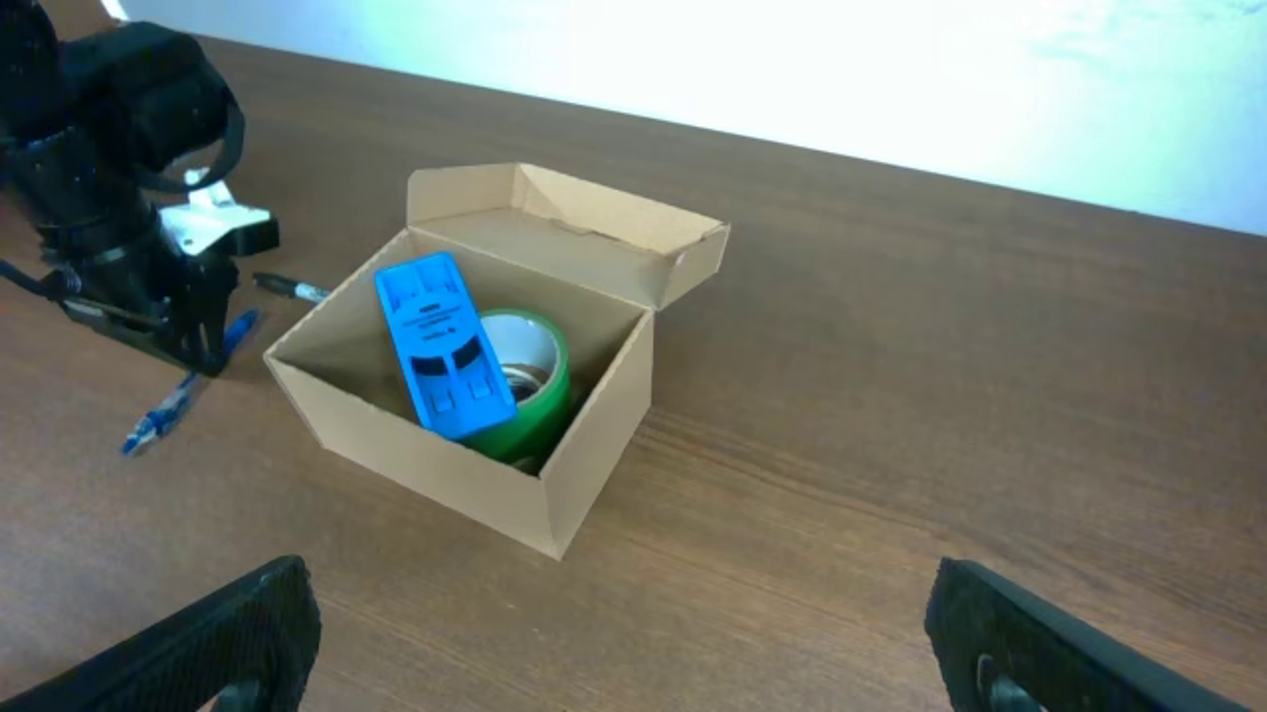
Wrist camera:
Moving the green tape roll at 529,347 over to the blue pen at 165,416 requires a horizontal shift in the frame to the left.
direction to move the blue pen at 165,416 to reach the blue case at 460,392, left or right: right
